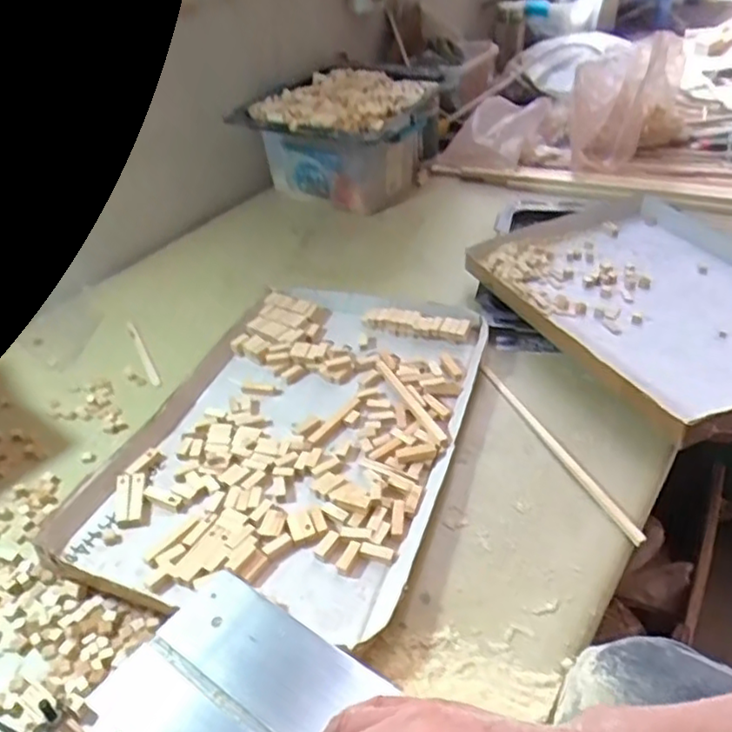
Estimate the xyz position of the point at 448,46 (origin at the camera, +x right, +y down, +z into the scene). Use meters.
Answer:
(0.164, -0.638, 1.283)

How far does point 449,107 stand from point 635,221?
0.498 metres

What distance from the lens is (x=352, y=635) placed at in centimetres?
50.5

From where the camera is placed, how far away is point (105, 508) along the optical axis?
603 mm

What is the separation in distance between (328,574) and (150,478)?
0.716 feet

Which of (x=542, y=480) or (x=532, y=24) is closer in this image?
(x=542, y=480)

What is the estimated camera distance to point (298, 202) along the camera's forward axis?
1118 mm

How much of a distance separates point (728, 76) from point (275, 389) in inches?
53.07

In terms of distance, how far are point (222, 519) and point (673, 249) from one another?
2.255 feet

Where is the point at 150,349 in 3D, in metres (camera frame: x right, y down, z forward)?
(-0.278, -0.021, 0.831)

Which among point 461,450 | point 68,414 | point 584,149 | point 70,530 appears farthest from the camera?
point 584,149

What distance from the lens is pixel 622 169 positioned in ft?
3.597

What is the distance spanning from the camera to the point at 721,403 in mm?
677

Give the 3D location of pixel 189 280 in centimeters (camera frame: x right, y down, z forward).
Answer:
(-26.4, -12.8, 95.9)

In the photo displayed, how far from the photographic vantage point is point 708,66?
1.449 metres

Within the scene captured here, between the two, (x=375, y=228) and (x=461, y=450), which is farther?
(x=375, y=228)

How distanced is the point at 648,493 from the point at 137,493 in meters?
0.481

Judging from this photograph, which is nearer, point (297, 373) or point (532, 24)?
point (297, 373)

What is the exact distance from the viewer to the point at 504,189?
3.551ft

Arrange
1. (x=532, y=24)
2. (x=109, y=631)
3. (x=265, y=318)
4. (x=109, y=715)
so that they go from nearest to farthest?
1. (x=109, y=715)
2. (x=109, y=631)
3. (x=265, y=318)
4. (x=532, y=24)

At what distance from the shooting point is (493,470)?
63.1cm

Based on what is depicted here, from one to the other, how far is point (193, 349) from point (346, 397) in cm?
24.3

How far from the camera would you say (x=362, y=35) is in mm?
1209
